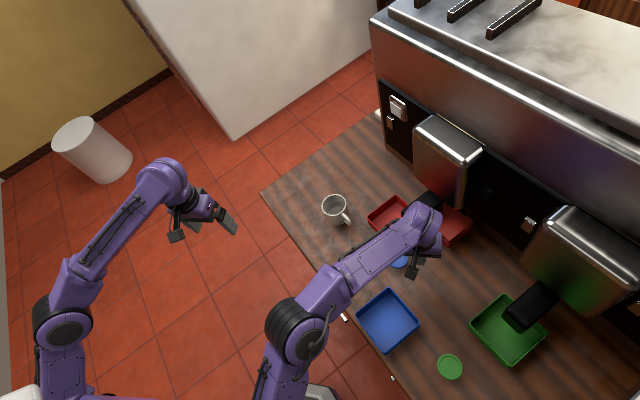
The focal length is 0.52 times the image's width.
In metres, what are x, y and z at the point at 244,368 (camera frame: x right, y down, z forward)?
(-0.424, 0.945, 1.917)

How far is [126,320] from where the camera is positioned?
2267 mm

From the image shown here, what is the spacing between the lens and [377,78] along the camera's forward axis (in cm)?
100.3

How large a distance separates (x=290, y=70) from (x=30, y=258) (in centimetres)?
261.9

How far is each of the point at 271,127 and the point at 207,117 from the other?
716 mm

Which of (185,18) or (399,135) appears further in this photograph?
(185,18)

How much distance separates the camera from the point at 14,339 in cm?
241.2

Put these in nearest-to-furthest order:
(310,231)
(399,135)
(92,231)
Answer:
(399,135) < (310,231) < (92,231)

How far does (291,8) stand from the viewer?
2.437 m

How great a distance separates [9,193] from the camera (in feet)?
10.936

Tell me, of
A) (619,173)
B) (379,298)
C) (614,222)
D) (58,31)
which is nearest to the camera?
(619,173)

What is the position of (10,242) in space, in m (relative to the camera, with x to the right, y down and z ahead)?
(-2.679, 0.368, 2.957)

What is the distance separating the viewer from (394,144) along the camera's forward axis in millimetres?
1144

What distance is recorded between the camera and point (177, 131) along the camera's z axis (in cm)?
318.5

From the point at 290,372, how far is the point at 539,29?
778 mm

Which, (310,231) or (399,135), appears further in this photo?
(310,231)

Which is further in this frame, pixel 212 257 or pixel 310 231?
pixel 212 257

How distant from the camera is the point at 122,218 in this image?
2.119ft

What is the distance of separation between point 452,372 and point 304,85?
8.393 ft

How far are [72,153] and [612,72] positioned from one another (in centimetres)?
326.2

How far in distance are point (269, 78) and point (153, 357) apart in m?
2.109

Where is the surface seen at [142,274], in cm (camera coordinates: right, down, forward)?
(-126.3, 53.0, 243.0)

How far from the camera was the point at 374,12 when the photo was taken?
9.390 ft
